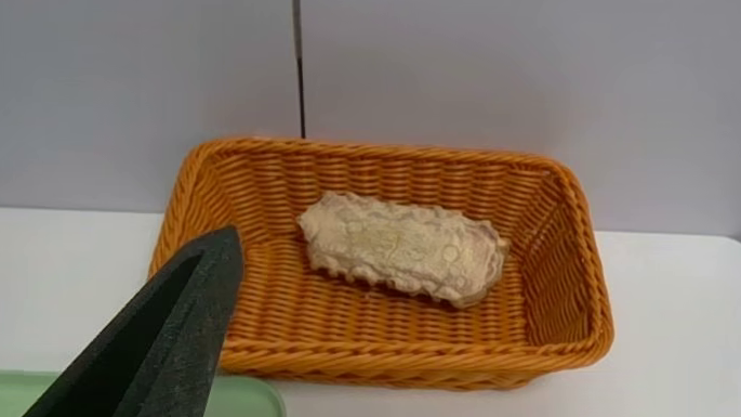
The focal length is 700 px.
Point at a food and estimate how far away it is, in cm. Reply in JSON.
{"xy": [418, 249], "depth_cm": 51.7}
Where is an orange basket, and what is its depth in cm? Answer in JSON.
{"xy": [229, 187], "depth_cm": 53.7}
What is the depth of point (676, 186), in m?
0.598
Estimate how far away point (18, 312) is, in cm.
51.6
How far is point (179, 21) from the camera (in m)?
0.458
